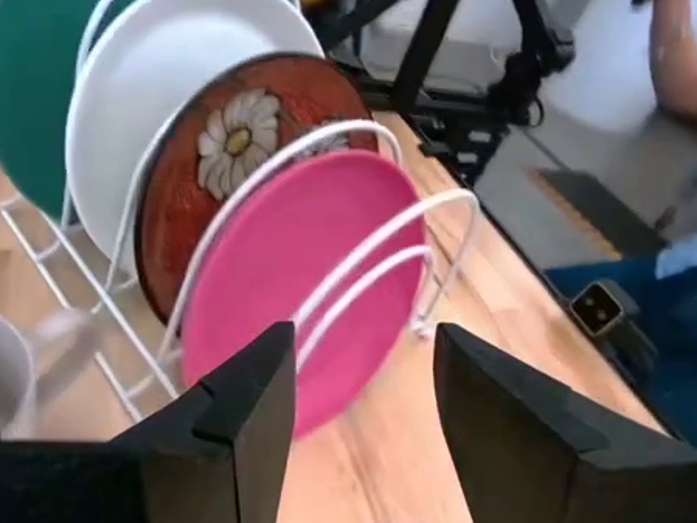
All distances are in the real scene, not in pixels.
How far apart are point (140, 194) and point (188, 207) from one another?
30mm

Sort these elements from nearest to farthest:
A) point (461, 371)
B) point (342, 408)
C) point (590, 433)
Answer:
point (590, 433), point (461, 371), point (342, 408)

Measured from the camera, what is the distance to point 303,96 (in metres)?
0.321

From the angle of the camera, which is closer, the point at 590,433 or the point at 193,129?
the point at 590,433

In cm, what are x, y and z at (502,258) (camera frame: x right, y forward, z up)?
(16.6, 56.6, 0.3)

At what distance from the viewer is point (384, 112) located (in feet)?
2.461

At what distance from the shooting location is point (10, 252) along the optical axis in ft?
1.193

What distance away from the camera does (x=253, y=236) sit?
0.262m

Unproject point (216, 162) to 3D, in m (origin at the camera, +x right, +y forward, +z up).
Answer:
(-0.083, 0.306, 0.062)

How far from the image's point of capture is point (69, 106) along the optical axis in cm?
32.1

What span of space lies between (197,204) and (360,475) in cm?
20.7

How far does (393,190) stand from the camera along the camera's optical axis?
0.300 m

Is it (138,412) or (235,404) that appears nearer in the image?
(235,404)

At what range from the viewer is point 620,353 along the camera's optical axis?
1.748 feet

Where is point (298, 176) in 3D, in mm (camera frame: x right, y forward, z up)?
(-27, 262, 45)

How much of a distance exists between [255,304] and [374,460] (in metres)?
0.147

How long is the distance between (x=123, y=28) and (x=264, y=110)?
0.328 ft

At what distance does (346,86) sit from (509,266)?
1.024 ft

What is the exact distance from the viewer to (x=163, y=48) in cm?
32.5

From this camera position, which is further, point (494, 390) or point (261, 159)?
point (261, 159)

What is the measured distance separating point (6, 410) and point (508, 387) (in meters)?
0.293

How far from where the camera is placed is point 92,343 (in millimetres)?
285

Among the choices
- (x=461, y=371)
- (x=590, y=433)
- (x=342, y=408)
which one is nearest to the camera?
(x=590, y=433)
